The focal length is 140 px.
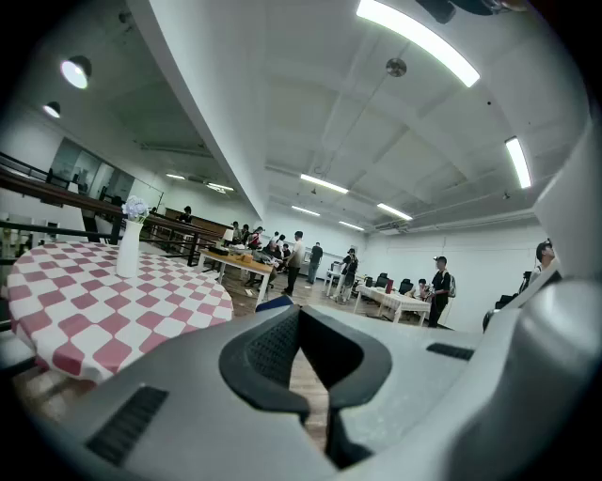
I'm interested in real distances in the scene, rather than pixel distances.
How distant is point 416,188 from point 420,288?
2.927 meters

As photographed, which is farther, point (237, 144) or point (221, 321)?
point (237, 144)

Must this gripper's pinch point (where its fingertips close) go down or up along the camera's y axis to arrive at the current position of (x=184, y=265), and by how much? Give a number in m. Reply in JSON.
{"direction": "down", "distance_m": 0.144}

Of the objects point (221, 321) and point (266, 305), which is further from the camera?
point (266, 305)

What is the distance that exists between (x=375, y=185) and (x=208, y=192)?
638.5cm

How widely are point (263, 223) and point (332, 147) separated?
4021 mm

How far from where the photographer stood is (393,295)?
2.139 m

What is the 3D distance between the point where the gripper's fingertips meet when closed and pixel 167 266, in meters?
1.013

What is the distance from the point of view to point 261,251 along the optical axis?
250.9 cm

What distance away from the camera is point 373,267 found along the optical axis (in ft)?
19.474

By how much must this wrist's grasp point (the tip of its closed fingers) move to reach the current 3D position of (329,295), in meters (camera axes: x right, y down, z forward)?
(0.996, 1.833, 4.285)

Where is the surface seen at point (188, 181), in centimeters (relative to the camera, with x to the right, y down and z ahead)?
(-484.8, -247.7, 509.4)

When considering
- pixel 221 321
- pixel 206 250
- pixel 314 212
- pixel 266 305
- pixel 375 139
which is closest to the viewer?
pixel 221 321

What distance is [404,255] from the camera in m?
4.765

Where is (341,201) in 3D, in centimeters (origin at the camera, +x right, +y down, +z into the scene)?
(172.9, -147.0, 549.1)

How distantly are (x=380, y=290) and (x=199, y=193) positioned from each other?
708.6 centimetres

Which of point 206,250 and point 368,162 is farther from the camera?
point 368,162

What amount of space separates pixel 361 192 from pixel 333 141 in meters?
2.306

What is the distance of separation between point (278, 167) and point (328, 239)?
3.589 m

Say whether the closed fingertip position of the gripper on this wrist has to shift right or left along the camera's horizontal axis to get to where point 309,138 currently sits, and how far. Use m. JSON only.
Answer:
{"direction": "right", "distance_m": 0.247}

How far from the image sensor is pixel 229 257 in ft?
5.873

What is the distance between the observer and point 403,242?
4965mm

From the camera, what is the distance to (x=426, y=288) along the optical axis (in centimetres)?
315.4

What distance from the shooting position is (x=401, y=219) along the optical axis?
15.726ft

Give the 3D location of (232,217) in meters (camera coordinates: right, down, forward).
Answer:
(-2.715, -0.842, 5.505)

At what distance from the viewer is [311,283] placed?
17.688ft

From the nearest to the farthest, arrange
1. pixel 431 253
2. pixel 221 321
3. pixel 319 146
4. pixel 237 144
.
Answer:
pixel 221 321 → pixel 237 144 → pixel 319 146 → pixel 431 253
